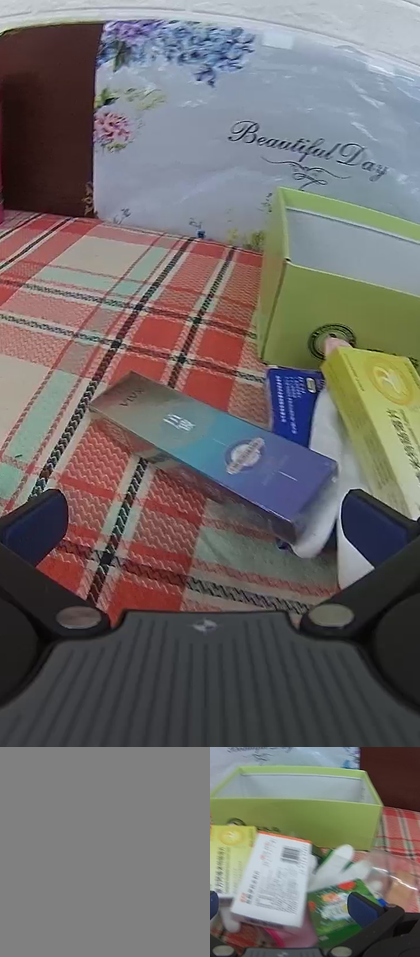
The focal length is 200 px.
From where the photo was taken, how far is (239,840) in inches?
9.88

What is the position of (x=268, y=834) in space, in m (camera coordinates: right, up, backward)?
(-0.056, 0.021, -0.239)

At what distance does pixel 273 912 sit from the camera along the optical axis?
176mm

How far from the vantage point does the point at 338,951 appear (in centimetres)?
6.0

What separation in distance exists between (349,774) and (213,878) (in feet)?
1.111

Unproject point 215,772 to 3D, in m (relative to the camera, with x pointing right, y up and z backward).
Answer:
(-0.273, 0.226, -0.481)

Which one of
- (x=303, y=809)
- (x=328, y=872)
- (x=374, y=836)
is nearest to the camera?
(x=328, y=872)

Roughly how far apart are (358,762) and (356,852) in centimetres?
23.0

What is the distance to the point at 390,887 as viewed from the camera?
0.834 ft

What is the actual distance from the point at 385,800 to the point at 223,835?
15.49 inches

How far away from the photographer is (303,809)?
294 mm

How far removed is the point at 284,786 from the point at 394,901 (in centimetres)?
32.1

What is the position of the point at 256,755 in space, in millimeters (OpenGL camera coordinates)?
(-139, 242, -446)

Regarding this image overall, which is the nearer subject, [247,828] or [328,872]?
[328,872]

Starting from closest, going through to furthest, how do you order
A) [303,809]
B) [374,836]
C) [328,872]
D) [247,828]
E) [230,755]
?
[328,872]
[247,828]
[303,809]
[374,836]
[230,755]

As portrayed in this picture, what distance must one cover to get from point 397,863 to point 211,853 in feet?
0.881

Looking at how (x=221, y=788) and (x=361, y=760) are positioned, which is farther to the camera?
(x=361, y=760)

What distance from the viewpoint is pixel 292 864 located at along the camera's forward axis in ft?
0.710

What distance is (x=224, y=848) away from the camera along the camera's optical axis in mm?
235

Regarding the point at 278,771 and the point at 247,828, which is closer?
the point at 247,828

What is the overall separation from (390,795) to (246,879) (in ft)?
1.358

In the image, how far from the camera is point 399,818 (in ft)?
1.393

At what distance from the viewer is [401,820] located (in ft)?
1.368
